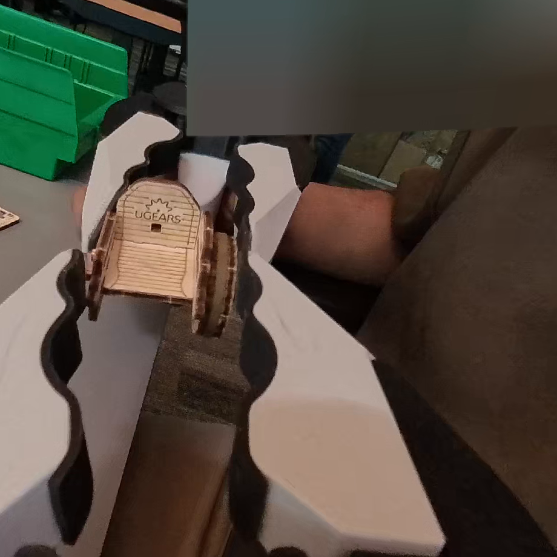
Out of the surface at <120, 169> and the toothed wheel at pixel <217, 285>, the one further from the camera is the surface at <120, 169>.
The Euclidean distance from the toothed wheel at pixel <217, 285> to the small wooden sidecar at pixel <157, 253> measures 21 mm.
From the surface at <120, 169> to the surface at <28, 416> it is 126 mm.
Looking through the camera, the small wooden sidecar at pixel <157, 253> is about 146 mm away.
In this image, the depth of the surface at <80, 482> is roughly 67 mm.
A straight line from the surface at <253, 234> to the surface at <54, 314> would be 86 mm long.
